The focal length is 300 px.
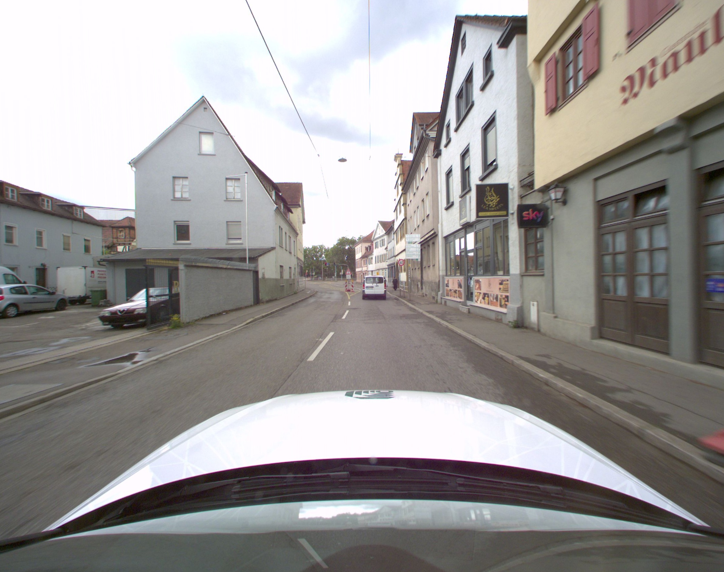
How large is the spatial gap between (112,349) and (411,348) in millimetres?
7191

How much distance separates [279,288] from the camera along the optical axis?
23846mm

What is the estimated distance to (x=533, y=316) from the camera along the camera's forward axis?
304 inches

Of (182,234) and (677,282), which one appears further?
(182,234)

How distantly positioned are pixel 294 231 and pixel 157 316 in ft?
77.1

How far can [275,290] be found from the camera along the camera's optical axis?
2224 centimetres

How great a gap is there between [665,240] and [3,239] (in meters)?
32.5

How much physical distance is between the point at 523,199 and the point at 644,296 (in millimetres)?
4165

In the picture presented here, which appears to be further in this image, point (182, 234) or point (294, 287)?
point (294, 287)

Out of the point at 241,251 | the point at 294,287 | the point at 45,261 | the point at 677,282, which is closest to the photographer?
the point at 677,282

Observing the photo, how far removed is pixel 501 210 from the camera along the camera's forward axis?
311 inches

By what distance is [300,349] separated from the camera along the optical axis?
22.0 feet

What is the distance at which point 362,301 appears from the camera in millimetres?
21239

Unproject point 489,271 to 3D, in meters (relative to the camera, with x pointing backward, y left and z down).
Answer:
(-10.58, -4.61, -0.50)

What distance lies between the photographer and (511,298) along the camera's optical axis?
869 cm

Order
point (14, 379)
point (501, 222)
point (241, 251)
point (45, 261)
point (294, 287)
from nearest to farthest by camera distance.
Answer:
point (14, 379)
point (501, 222)
point (241, 251)
point (45, 261)
point (294, 287)

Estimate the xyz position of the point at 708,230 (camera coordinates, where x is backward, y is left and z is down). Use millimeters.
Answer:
(-3852, -4595, -730)

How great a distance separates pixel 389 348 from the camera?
6691 millimetres

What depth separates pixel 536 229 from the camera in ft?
24.9

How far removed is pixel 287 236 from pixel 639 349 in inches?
1076

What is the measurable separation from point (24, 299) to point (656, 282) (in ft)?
73.9

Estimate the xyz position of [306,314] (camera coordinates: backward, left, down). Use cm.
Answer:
(-1389, 258, 131)
